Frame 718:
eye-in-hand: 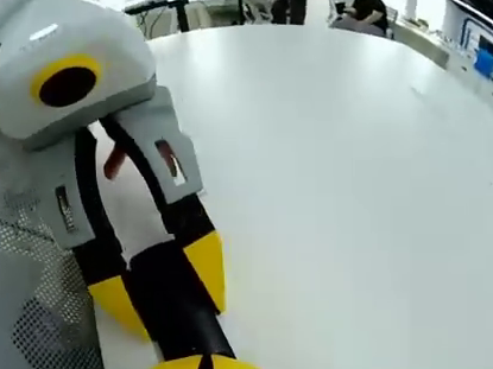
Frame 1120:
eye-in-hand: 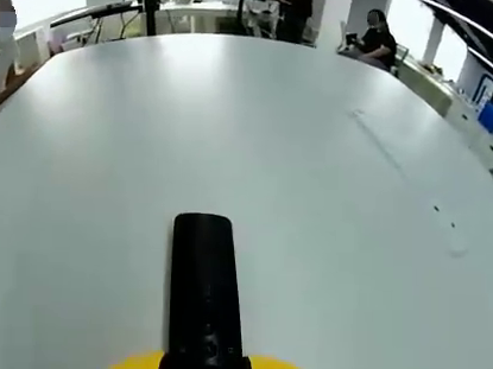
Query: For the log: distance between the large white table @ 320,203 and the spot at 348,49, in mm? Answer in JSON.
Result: {"result_mm": 2890}
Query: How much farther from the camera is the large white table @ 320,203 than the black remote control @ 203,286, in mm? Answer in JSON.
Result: {"result_mm": 90}
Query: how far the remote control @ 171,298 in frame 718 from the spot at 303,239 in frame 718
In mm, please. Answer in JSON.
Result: {"result_mm": 101}
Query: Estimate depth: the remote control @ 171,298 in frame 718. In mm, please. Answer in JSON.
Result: {"result_mm": 131}
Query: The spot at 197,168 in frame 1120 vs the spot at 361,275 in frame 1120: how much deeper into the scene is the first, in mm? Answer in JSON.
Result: {"result_mm": 46}
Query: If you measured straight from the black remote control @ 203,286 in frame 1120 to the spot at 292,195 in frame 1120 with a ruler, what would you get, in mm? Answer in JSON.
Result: {"result_mm": 117}
